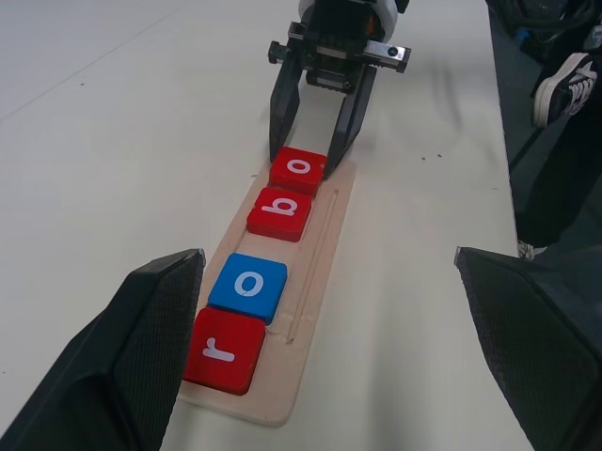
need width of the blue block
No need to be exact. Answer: around 32 mm
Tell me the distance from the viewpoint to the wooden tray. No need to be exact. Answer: around 148 mm
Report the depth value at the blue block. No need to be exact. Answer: around 177 mm
